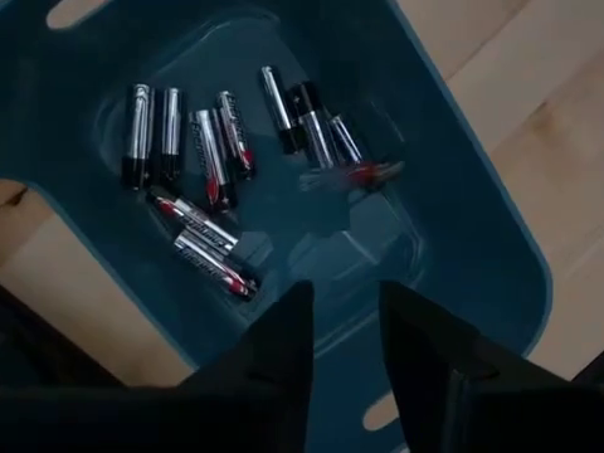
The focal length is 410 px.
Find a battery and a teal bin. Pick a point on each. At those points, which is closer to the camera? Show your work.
Battery: at (242, 156), depth: about 19.9 cm
Teal bin: at (29, 88), depth: about 15.0 cm
Compare the depths: 15.0 < 19.9
Closer: teal bin
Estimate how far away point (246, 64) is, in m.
0.20
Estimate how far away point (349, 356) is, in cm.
21.4
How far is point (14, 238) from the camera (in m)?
0.21
